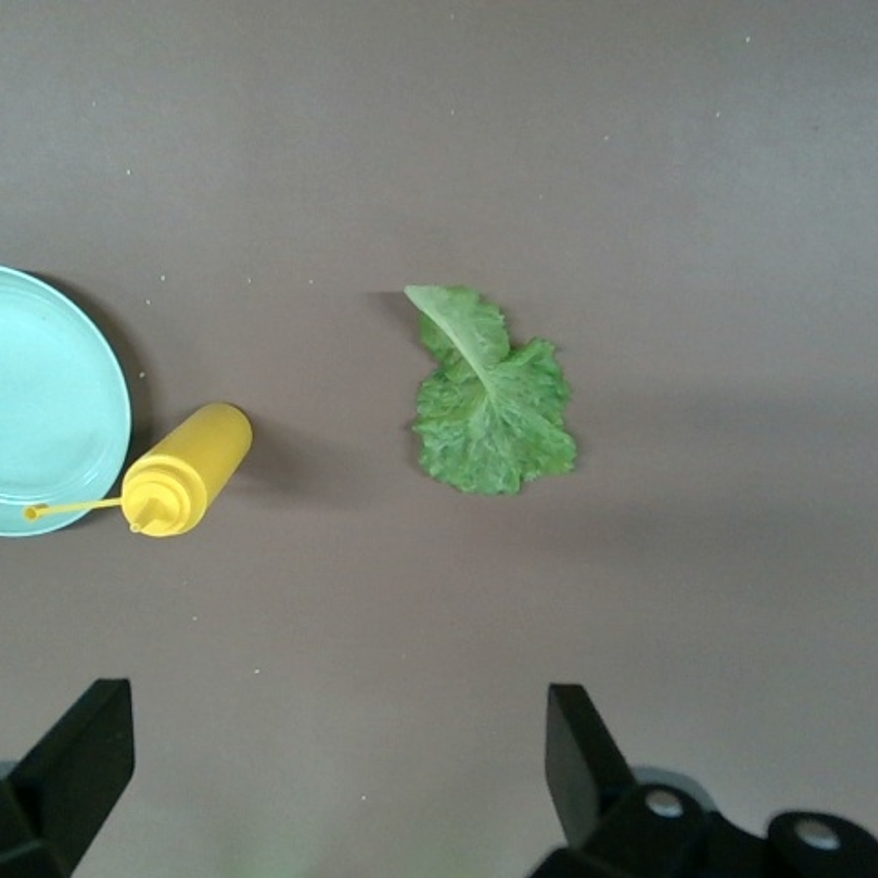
Hey, is the hand aimed at the leaf at (491, 406) to within about 50 mm?
Answer:
No.
Sideways, where's the yellow squeeze bottle at (174, 483) compared to the fingertips? Give it in mm. No need to be exact. Just the number. Positive means right.
Answer:
-104
Quick one: in the hand's frame, is the yellow squeeze bottle at (174, 483) up or down from the tool line, and how far? Give it in mm. No need to be exact. Just the number. Positive means up.
Answer:
12
In the direction the gripper is pointing, how far off is the yellow squeeze bottle at (174, 483)? Give it in mm. No need to be exact. Just the number.
Answer:
221
